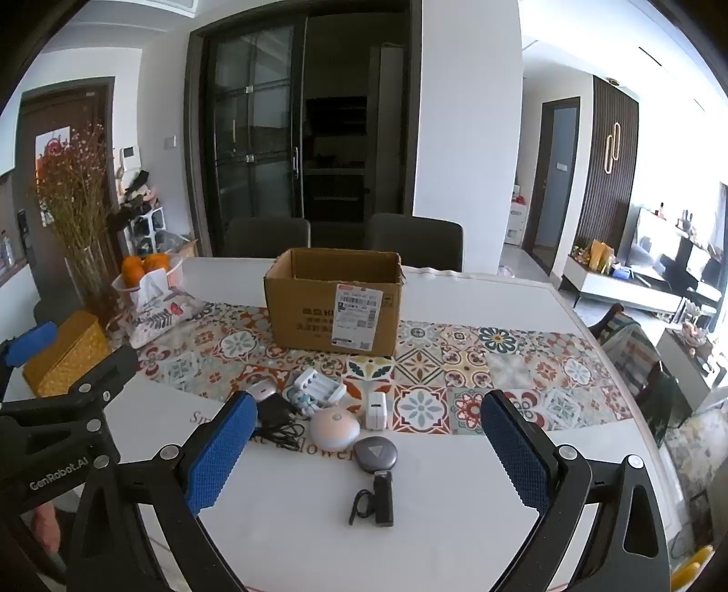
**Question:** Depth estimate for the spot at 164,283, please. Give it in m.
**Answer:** 0.556 metres

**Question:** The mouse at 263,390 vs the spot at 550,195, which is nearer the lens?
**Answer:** the mouse at 263,390

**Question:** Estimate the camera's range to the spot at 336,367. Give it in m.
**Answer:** 0.499 metres

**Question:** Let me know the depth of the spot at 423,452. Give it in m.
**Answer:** 0.357 metres

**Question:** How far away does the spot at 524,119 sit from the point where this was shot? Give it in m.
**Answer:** 2.601 metres

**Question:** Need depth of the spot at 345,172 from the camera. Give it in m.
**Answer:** 2.538 metres

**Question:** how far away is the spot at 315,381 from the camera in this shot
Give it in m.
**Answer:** 0.454 metres

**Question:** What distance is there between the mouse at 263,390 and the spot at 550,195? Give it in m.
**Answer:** 4.051 metres

